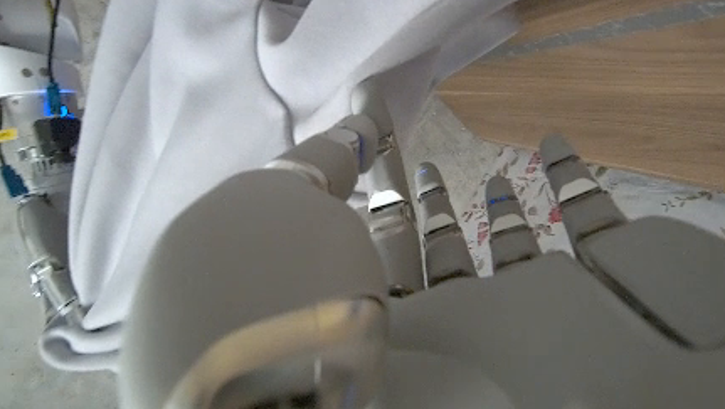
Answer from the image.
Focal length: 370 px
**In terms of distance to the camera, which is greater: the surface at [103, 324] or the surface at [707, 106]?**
the surface at [707, 106]

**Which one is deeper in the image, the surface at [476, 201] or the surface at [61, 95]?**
the surface at [476, 201]

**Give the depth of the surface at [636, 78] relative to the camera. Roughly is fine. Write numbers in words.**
forty centimetres

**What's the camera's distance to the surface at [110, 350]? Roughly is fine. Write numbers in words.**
thirty-two centimetres

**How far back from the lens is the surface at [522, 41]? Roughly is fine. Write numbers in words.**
forty-nine centimetres

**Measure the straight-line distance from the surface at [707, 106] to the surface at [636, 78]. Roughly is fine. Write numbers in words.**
seven centimetres

